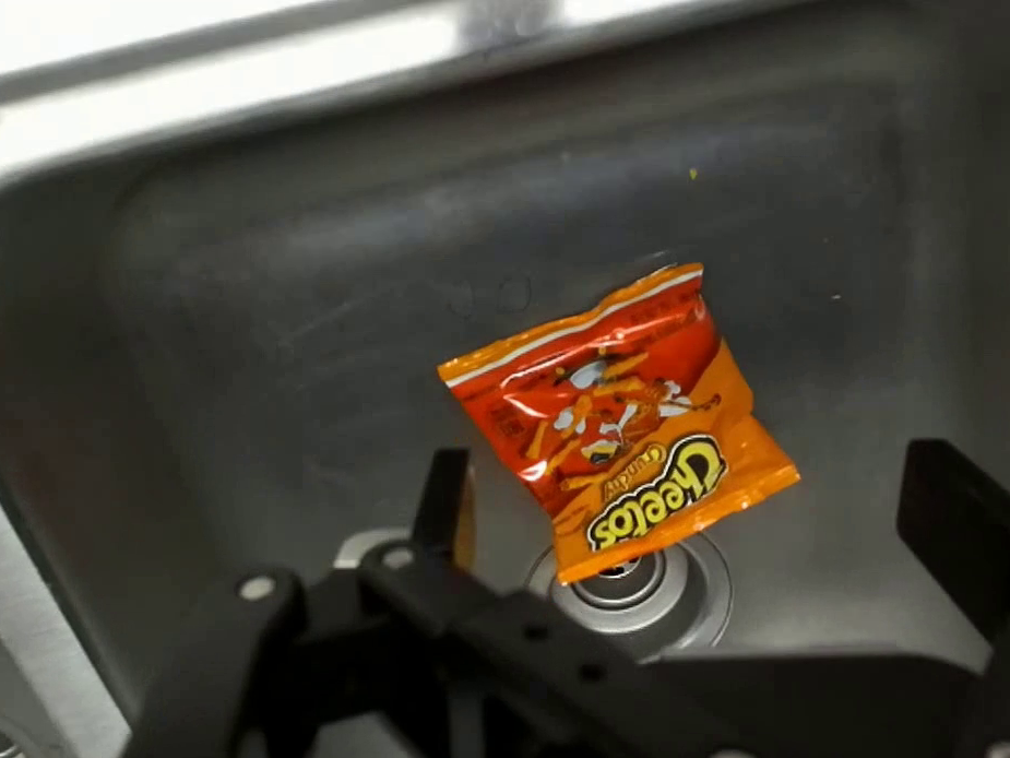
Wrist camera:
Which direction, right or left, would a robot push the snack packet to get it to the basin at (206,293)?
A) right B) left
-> B
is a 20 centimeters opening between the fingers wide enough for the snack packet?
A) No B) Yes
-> B
